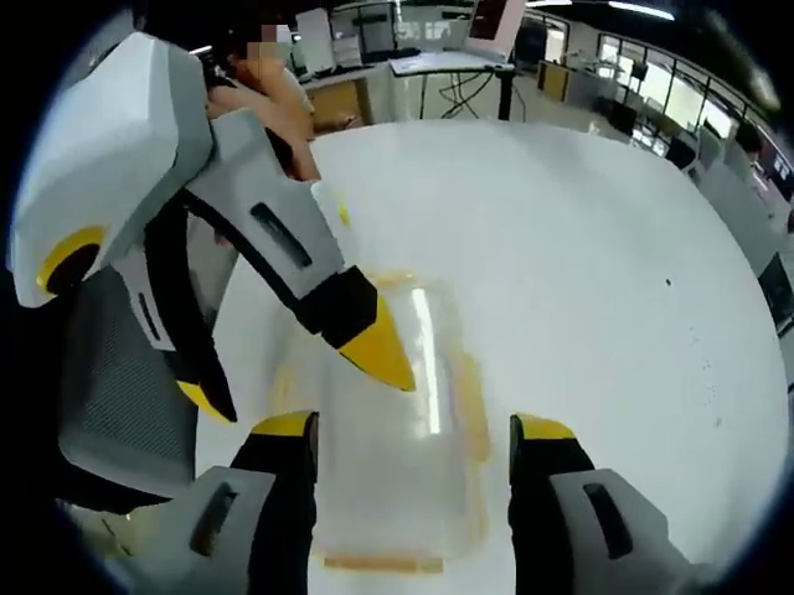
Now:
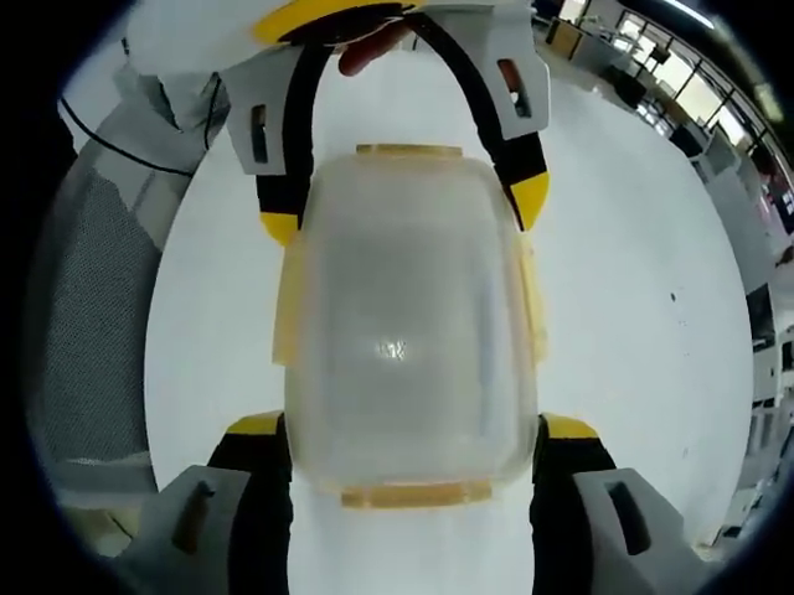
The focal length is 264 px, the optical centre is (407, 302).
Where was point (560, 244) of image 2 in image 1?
[553, 254]
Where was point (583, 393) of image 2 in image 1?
[593, 363]
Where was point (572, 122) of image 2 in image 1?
[558, 159]
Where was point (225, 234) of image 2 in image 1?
hidden
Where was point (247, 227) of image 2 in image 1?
hidden
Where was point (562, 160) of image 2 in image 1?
[550, 192]
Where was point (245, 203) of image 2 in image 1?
hidden
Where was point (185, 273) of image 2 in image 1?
[253, 295]
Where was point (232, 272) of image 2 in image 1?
hidden
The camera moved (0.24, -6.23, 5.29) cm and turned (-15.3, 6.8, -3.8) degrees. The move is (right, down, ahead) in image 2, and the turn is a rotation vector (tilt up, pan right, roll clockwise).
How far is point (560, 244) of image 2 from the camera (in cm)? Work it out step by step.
Match in image 1: (553, 254)
Lens distortion: too large to triangulate
Estimated depth: about 20.4 cm
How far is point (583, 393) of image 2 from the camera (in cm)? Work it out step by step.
Match in image 1: (593, 363)
Lens distortion: too large to triangulate
Estimated depth: about 16.7 cm
